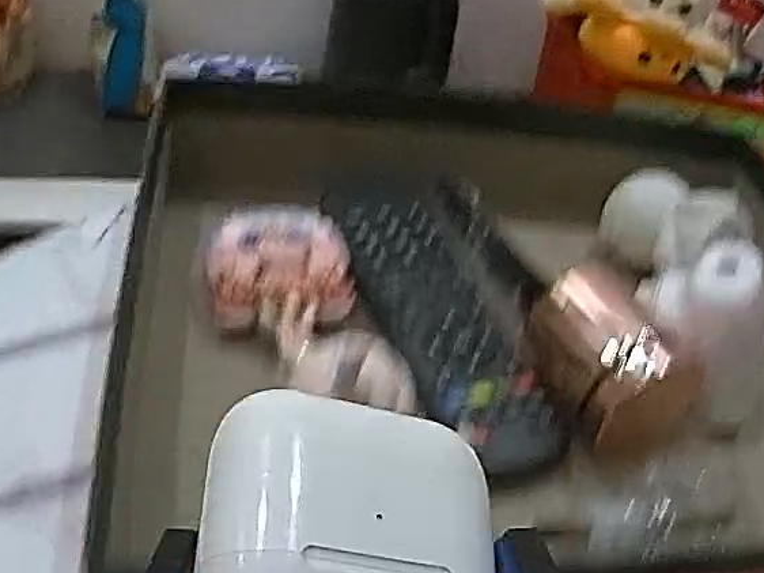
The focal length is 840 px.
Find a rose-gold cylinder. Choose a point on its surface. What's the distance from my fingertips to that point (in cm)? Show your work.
Where the fingertips would meet: pixel (340, 555), depth ≈ 13.1 cm
Rose-gold cylinder: pixel (608, 366), depth ≈ 26.3 cm
Forward = object depth - fingertip depth = 26.3 - 13.1 = 13.2 cm
Right of the fingertips ≈ 8.7 cm
Down from the fingertips ≈ -2.5 cm
Straight-line distance = √(forward² + right² + down²) = √(13.2² + 8.7² + (-2.5)²) = 16.0 cm
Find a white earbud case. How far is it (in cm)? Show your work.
Pixel: (344, 538)
Opposite edges: (199, 526), (492, 562)
Size in the image = √((492 - 199)² + (562 - 526)²) = 295 px
True size ≈ 4.1 cm
Depth = focal length × true size / size in the image = 840 × 4.1 / 295 = 11.7 cm
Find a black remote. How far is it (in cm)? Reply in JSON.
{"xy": [442, 286], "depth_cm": 31.4}
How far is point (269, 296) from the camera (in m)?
0.292
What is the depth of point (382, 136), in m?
0.358
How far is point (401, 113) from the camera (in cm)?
35.4
